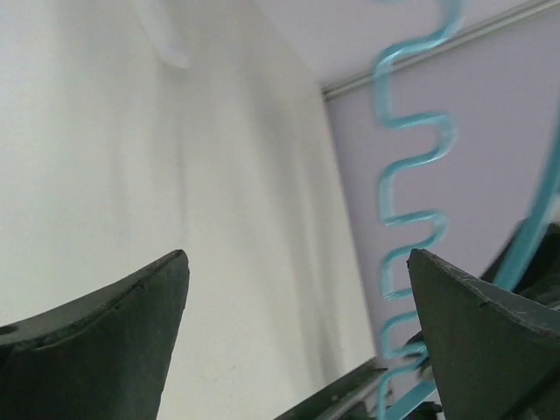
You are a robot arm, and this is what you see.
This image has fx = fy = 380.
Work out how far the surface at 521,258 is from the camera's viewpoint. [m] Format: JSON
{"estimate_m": 0.225}
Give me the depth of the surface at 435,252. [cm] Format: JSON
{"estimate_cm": 84.1}
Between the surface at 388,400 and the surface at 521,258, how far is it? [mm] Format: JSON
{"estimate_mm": 691}
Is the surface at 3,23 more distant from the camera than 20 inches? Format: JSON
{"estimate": false}
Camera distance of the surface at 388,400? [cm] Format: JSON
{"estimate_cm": 79.5}
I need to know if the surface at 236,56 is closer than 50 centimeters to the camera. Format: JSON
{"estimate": false}
